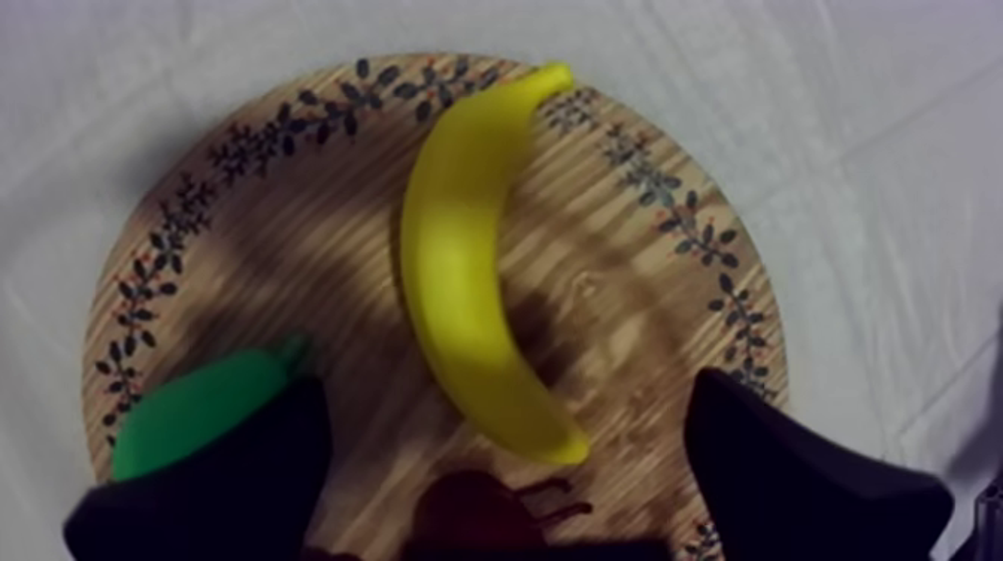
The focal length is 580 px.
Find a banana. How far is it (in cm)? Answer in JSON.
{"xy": [463, 284], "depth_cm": 19.8}
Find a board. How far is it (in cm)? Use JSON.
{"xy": [641, 299], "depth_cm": 24.5}
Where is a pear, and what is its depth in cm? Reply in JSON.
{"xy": [200, 420], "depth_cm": 17.7}
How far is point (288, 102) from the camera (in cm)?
20.5
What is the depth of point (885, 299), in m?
0.272
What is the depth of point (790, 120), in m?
0.255
